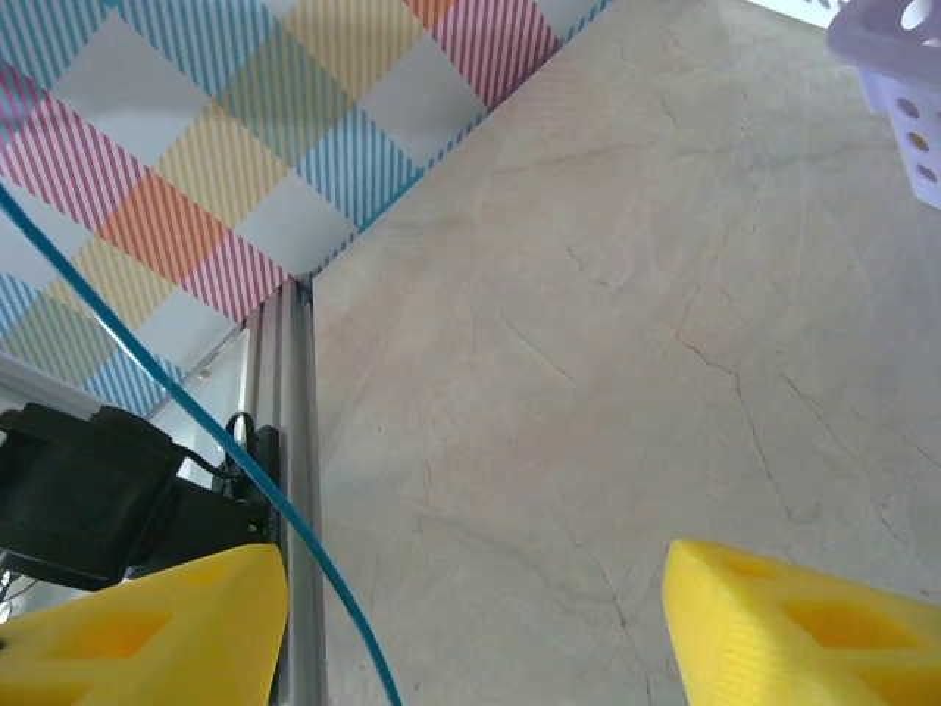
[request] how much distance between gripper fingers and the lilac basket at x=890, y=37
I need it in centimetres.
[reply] About 18.4 cm straight-line.
